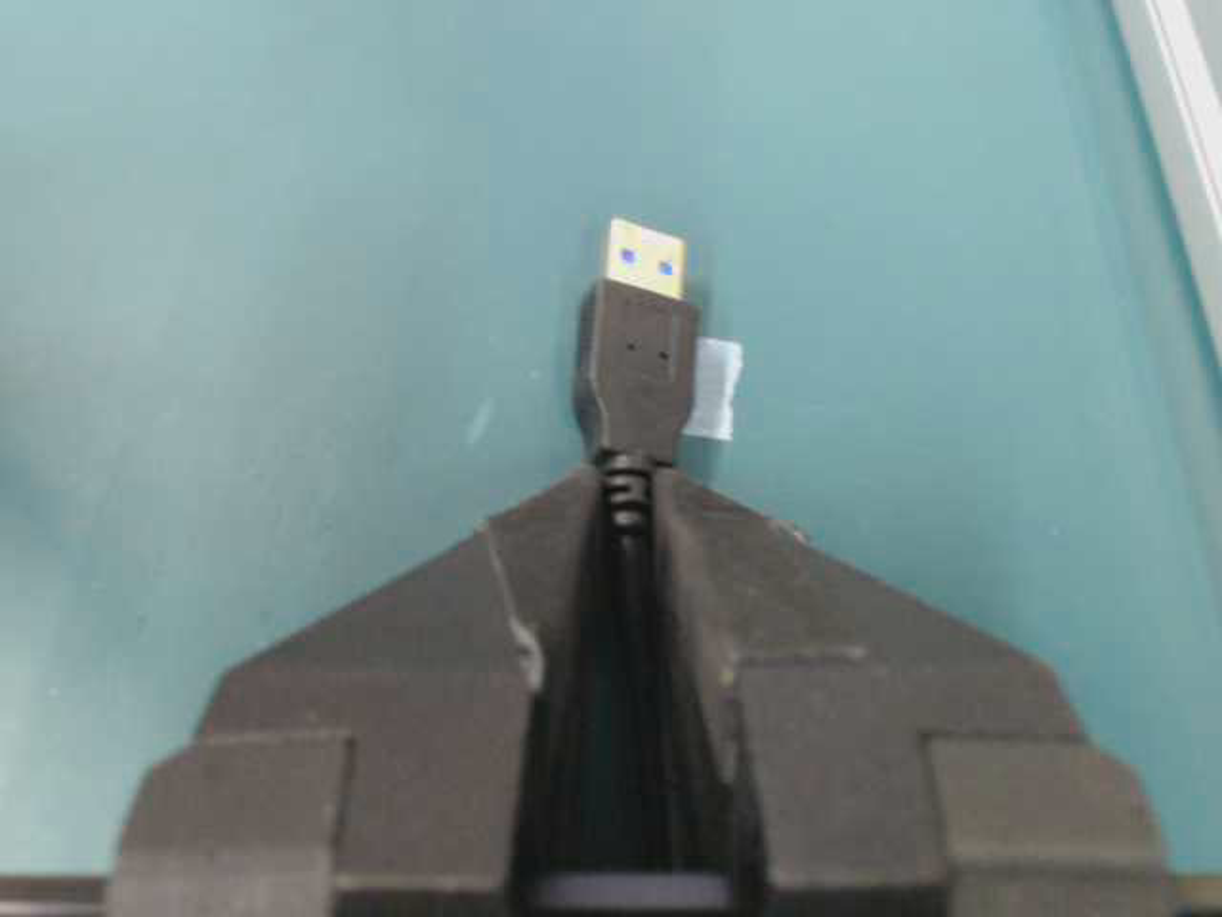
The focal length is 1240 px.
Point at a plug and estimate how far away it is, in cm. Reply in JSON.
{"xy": [638, 323], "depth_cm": 16.4}
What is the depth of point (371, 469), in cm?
14.4
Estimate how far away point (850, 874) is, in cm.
6.5
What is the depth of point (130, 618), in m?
0.134
